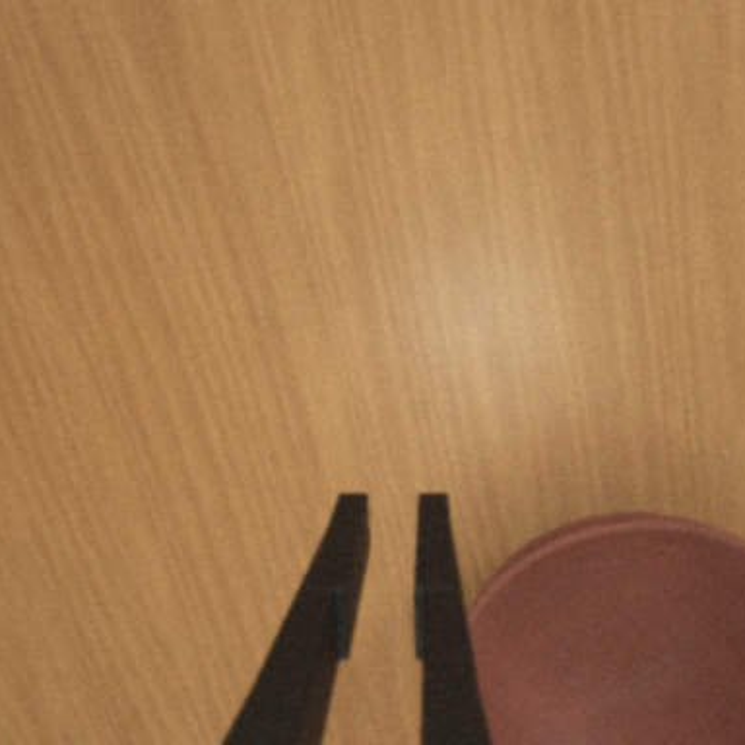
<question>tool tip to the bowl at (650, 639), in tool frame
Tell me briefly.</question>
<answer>That's 10.8 cm right, 10.6 cm down and 8.3 cm forward.</answer>
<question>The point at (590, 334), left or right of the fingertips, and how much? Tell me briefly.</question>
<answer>My estimate is 7.2 cm right.</answer>
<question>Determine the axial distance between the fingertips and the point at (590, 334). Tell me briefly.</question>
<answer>8.9 cm along the approach axis.</answer>
